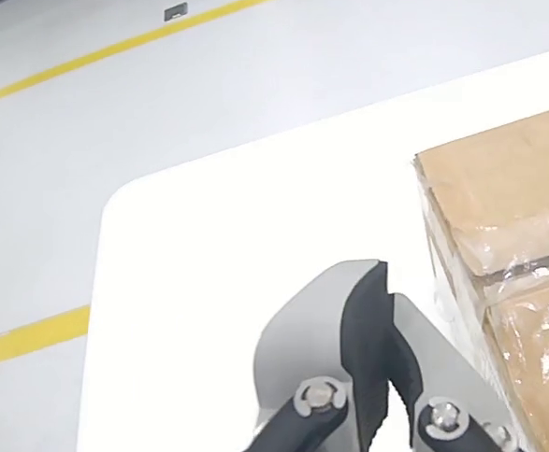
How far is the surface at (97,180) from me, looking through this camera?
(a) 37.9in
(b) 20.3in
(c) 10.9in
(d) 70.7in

(d) 70.7in

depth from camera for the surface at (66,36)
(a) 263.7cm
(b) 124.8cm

(a) 263.7cm

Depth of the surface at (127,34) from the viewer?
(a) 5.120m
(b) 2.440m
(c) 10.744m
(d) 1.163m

(b) 2.440m

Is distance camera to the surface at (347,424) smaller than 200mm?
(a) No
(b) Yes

(b) Yes

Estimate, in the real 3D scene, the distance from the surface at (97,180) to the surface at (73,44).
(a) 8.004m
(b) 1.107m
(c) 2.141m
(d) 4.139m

(b) 1.107m

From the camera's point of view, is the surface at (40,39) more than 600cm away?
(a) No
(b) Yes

(a) No

